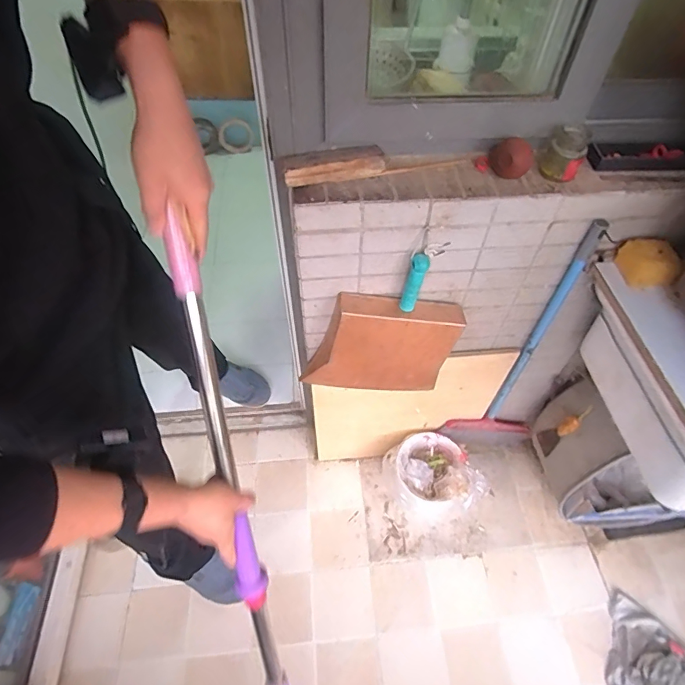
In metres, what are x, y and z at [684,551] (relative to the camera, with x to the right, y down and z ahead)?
(0.915, 0.555, 1.185)

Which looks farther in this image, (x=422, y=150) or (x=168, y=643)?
(x=168, y=643)

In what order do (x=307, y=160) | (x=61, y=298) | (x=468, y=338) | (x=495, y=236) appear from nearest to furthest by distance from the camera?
(x=61, y=298)
(x=307, y=160)
(x=495, y=236)
(x=468, y=338)

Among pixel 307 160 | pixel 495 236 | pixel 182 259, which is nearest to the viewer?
pixel 182 259

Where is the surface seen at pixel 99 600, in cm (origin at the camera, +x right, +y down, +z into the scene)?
(-58.6, 62.1, 110.5)

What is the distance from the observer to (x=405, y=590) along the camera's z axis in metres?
1.118

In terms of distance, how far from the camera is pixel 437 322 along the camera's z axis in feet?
2.477

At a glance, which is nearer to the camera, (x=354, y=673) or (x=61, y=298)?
(x=61, y=298)

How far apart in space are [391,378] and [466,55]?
643mm

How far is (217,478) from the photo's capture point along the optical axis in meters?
0.566

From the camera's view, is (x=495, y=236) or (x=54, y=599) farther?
(x=54, y=599)

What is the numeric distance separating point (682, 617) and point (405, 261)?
1.168 meters

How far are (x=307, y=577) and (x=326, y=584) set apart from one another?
53mm

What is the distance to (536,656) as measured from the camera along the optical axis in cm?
104.0

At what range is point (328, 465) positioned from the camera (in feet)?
4.255

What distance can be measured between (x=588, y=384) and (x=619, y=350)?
322 millimetres

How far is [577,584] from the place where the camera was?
112.7 centimetres

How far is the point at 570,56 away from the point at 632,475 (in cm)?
86.6

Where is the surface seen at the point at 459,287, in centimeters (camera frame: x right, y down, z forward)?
(20.4, -9.6, 76.1)

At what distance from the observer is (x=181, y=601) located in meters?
1.118

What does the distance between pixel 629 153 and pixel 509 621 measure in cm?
105.0

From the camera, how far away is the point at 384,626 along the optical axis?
1.088m

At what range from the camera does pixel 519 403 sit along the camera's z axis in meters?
1.166
